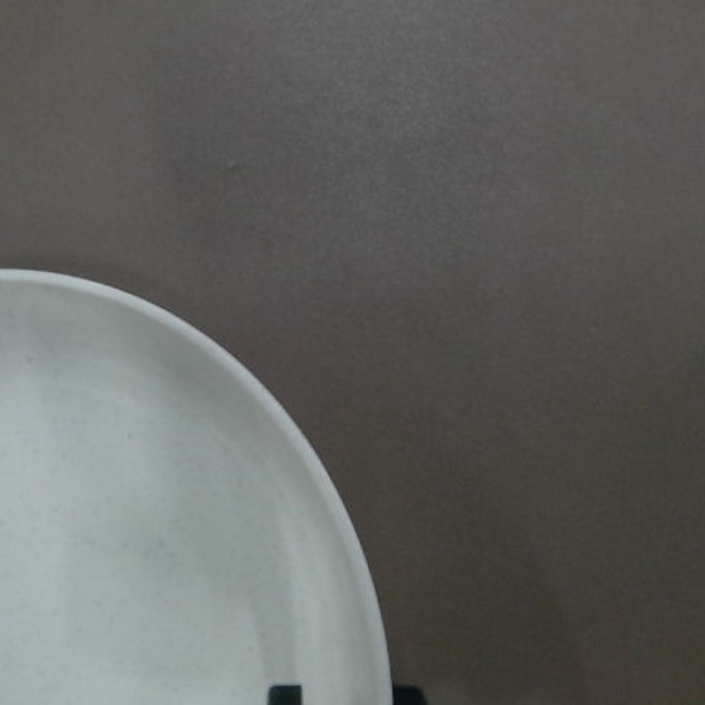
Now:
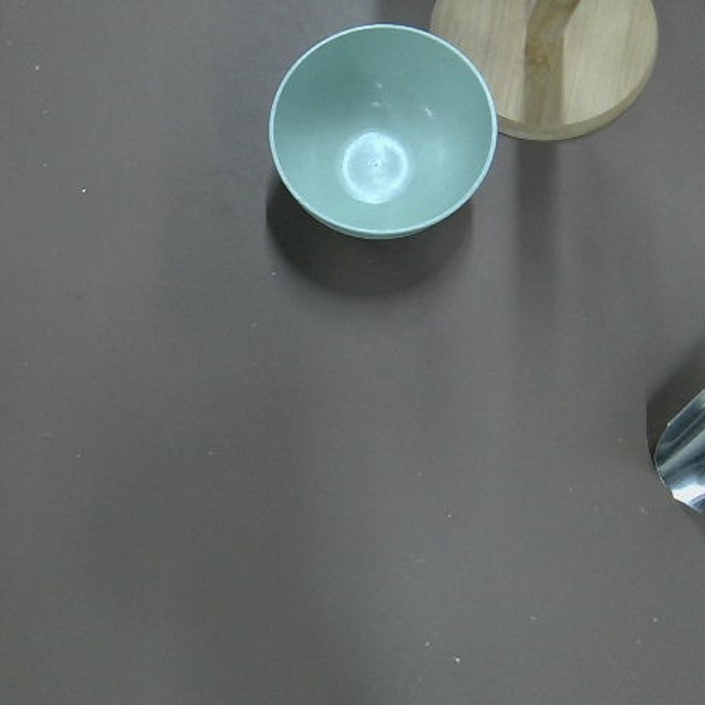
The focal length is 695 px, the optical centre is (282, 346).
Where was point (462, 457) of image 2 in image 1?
out of view
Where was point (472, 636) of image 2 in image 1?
out of view
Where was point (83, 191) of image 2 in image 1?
out of view
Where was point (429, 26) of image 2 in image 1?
out of view
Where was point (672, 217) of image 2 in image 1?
out of view
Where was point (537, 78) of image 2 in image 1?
out of view
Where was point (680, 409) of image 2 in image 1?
out of view
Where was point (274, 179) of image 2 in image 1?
out of view
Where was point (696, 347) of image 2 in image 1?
out of view
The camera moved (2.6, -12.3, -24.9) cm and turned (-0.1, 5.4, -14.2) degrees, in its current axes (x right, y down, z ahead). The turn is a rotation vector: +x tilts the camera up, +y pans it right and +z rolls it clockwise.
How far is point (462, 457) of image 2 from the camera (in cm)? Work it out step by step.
In image 1: out of view, so can't triangulate
Depth ≈ 42.9 cm
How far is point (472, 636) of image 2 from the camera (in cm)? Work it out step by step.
In image 1: out of view, so can't triangulate
Depth ≈ 41.1 cm
